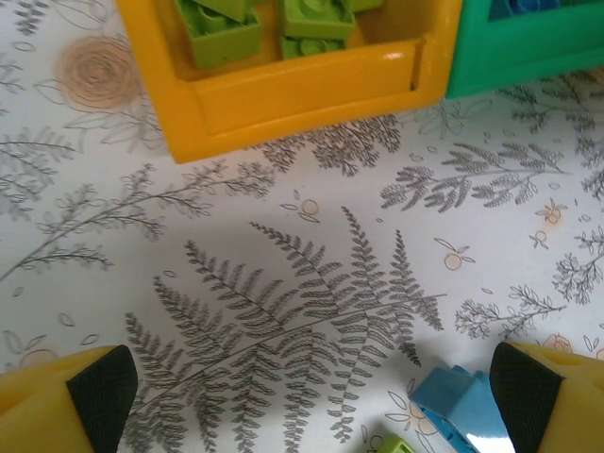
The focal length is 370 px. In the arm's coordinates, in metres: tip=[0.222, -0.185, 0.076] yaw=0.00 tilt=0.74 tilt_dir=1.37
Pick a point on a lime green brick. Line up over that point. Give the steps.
Lime green brick: pixel (221, 40)
Spot straight below the gripper: (284, 348)
Error right in the picture ≈ -0.031 m
Error up in the picture ≈ 0.129 m
Picture right, in the arm's axes = (cos(yaw), sin(yaw)) = (cos(0.00), sin(0.00)) = (1.000, 0.000)
Picture up, in the arm's axes = (-sin(yaw), cos(yaw)) = (0.000, 1.000)
Move = error right × picture right + error up × picture up = -0.031 × (1.000, 0.000) + 0.129 × (0.000, 1.000) = (-0.031, 0.129) m
New position = tip + move = (0.222, -0.185) + (-0.031, 0.129) = (0.191, -0.056) m
Length of the move = √((-0.031)² + 0.129²) = 0.133 m
Lined up before moving (within 0.02 m)? 0.133 ≥ 0.02, so no
